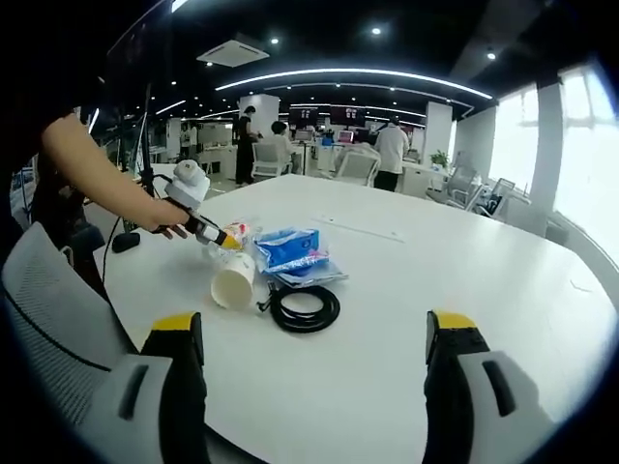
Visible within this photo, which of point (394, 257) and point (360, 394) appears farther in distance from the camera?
point (394, 257)

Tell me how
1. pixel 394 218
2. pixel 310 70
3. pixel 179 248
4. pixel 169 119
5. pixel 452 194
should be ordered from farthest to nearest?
pixel 169 119
pixel 310 70
pixel 452 194
pixel 394 218
pixel 179 248

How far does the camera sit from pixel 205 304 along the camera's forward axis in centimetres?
28.6

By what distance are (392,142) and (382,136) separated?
0.161 metres

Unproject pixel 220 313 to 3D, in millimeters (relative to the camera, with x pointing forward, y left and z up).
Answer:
(275, 144, -132)

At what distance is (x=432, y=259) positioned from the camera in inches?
17.82

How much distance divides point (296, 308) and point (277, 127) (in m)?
3.131

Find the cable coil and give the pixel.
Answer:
[303, 308]

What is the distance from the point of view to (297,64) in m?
3.153

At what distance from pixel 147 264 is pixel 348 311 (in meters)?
0.439

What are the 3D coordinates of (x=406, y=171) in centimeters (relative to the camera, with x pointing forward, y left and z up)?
(275.5, -141.5, 86.9)

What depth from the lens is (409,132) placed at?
4.916 metres

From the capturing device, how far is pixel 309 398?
17.0 cm

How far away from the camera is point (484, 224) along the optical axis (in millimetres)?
738

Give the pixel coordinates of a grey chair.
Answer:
(48, 309)

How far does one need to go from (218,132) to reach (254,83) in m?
1.664

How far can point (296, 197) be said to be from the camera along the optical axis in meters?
0.833

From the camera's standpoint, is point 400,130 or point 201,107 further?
point 201,107

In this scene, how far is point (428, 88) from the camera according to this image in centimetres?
336.3
